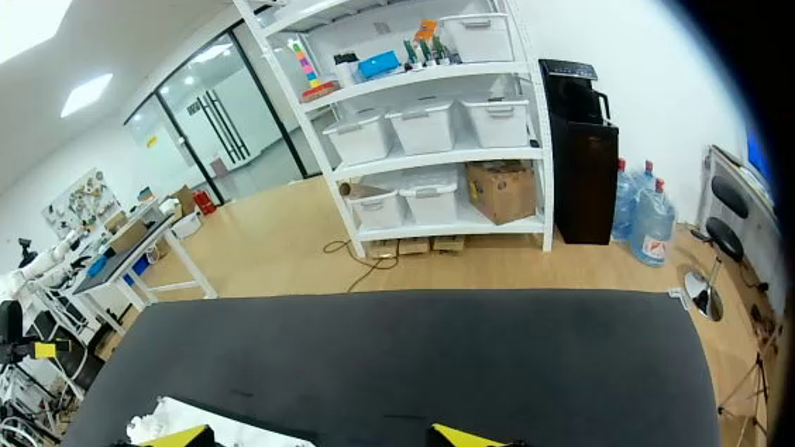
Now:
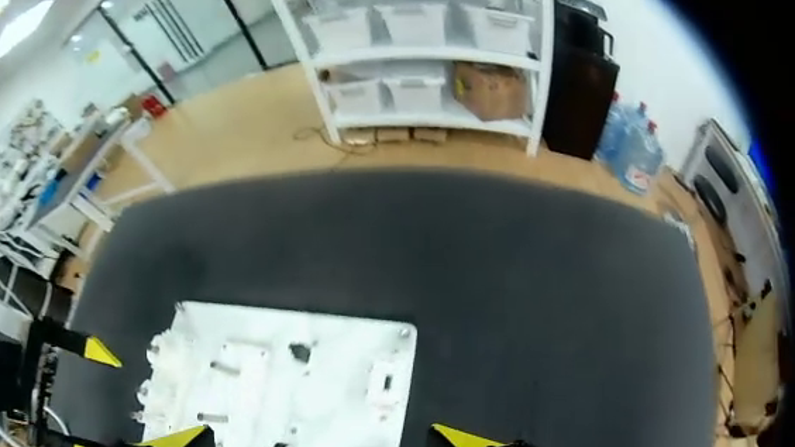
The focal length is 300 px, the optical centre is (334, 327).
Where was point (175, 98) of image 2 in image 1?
[224, 197]
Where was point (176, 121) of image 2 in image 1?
[224, 222]
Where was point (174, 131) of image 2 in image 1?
[220, 231]
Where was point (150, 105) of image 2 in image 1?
[200, 200]
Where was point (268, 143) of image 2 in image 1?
[301, 254]
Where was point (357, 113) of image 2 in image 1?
[379, 227]
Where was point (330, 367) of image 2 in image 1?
out of view
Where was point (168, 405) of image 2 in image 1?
out of view
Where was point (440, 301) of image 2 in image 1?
[340, 422]
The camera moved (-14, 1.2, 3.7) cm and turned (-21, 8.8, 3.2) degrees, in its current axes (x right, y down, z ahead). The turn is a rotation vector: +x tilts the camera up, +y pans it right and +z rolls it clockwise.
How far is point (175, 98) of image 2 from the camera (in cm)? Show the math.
Match in image 1: (224, 197)
Lens distortion: too large to triangulate
Depth by eye ≈ 227.8 cm
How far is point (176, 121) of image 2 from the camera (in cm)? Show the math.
Match in image 1: (224, 222)
Lens distortion: too large to triangulate
Depth by eye ≈ 220.8 cm
